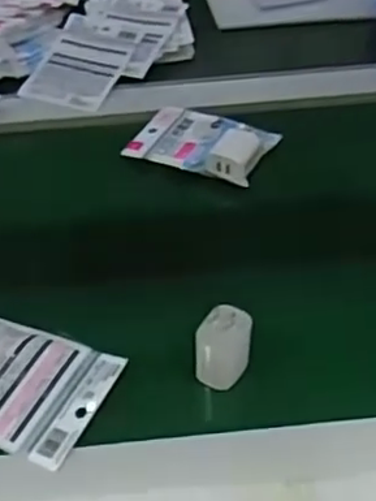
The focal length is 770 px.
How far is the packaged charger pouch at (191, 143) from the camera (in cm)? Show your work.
Edge pixels: (120, 153), (281, 135)
True size ≈ 16.1 cm
Size in pixels = √((281 - 120)² + (153 - 135)²) = 162 px
Depth = focal length · true size / size in pixels = 770 · 16.1 / 162 = 76.5 cm
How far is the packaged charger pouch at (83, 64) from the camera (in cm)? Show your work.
Edge pixels: (18, 94), (134, 43)
True size ≈ 14.5 cm
Size in pixels = √((134 - 18)² + (94 - 43)²) = 127 px
Depth = focal length · true size / size in pixels = 770 · 14.5 / 127 = 87.9 cm
